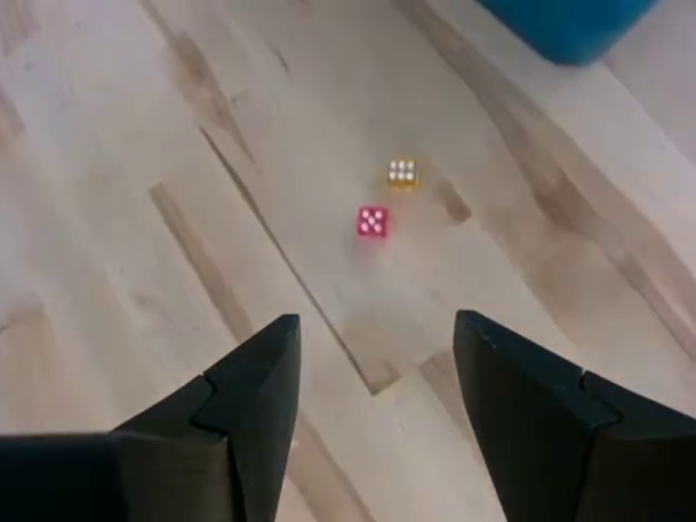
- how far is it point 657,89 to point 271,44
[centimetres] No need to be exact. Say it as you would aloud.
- nineteen centimetres
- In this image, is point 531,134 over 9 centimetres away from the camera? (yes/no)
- yes
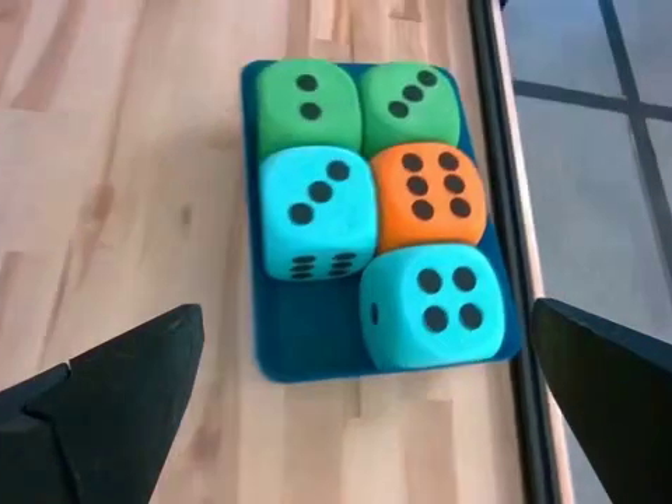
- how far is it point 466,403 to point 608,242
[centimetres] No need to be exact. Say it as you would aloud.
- one hundred thirty-five centimetres
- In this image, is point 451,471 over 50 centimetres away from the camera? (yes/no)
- no
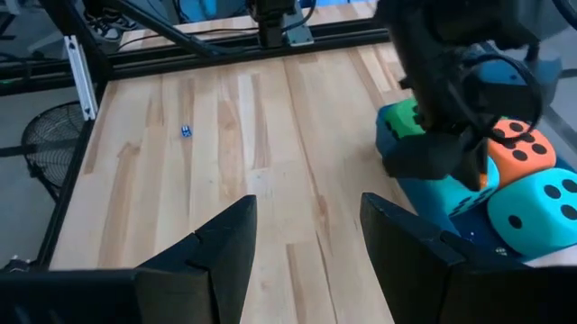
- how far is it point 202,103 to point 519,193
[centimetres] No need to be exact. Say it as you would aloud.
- fifty-one centimetres
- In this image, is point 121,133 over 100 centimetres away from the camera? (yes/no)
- no
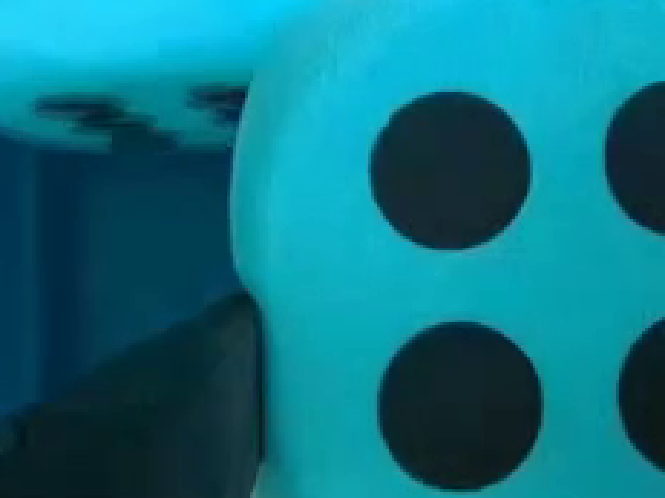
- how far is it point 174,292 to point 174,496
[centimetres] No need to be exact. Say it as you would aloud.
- sixteen centimetres
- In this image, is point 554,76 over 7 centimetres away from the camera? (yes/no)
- yes
